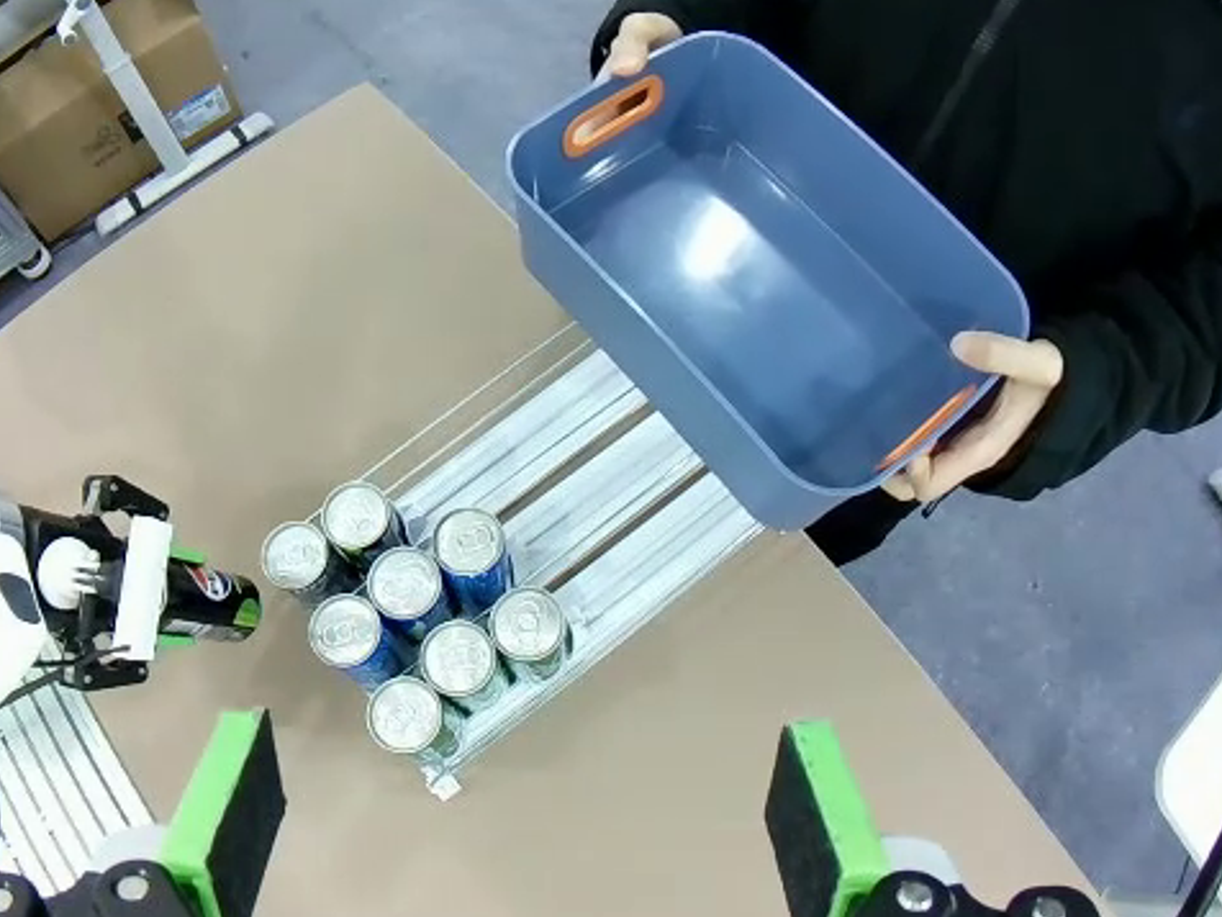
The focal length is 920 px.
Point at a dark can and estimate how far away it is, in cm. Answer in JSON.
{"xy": [404, 576], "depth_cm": 63.8}
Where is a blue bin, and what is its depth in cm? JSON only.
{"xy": [776, 281], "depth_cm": 58.5}
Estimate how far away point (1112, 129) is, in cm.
44.7
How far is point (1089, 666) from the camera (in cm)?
154.9
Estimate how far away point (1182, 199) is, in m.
0.449
